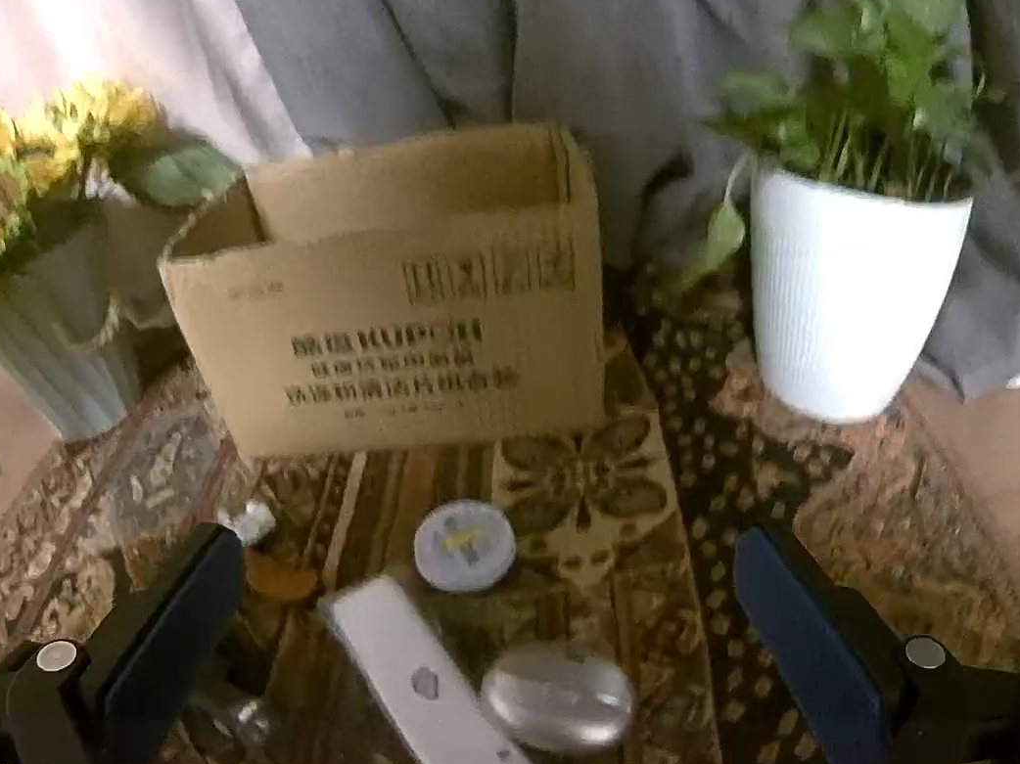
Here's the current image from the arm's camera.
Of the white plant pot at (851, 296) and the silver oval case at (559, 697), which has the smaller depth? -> the silver oval case
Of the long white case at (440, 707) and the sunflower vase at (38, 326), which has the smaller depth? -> the long white case
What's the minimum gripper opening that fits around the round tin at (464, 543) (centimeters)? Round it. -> ~5 centimeters
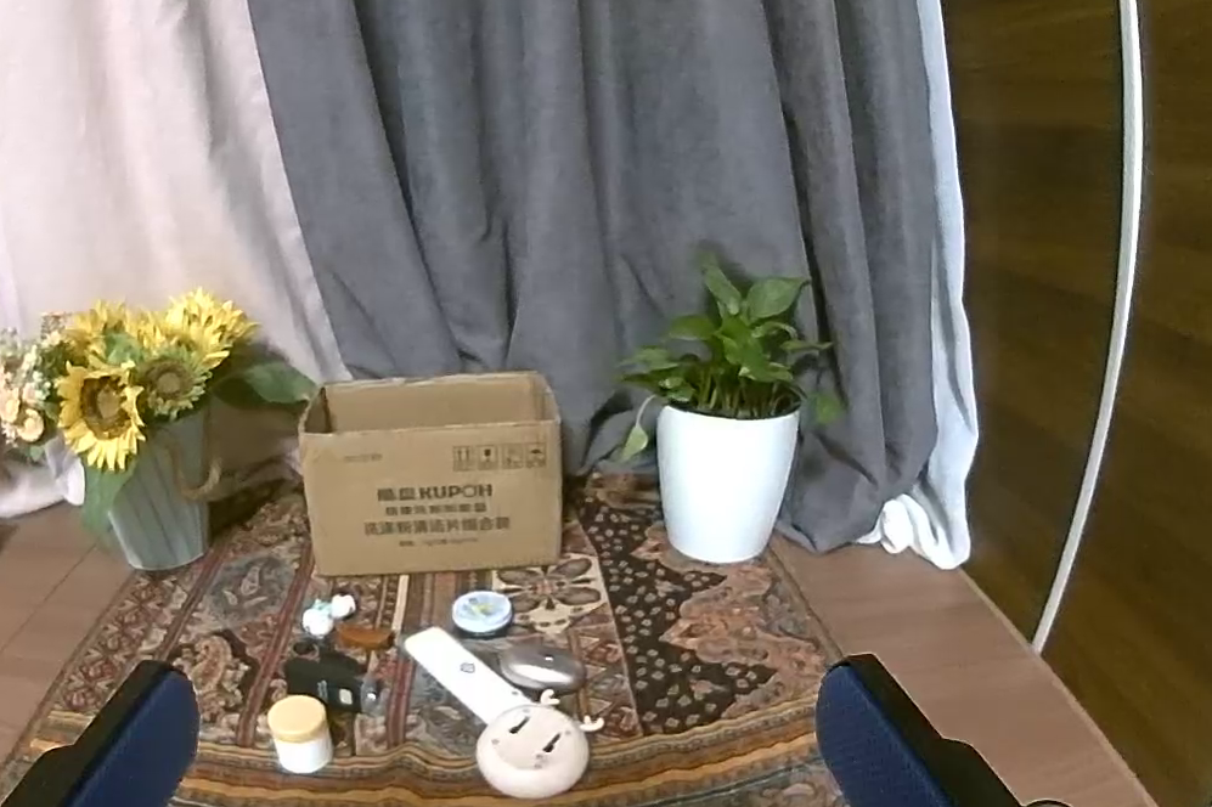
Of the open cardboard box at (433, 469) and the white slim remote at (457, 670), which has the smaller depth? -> the white slim remote
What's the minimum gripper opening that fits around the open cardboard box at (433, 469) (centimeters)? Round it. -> ~23 centimeters
